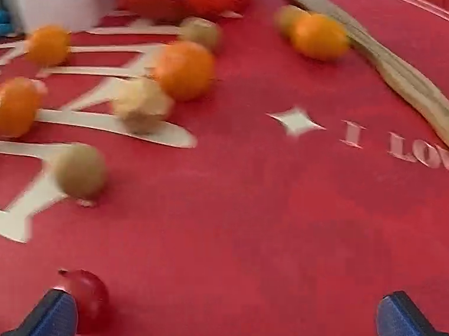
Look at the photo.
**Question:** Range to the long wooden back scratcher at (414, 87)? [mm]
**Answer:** I'd say 204 millimetres.

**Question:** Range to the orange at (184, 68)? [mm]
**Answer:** I'd say 191 millimetres.

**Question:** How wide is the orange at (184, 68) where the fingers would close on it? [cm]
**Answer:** Probably around 3.4 centimetres.

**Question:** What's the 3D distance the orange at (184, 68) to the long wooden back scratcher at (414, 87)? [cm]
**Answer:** I'd say 14.3 centimetres.

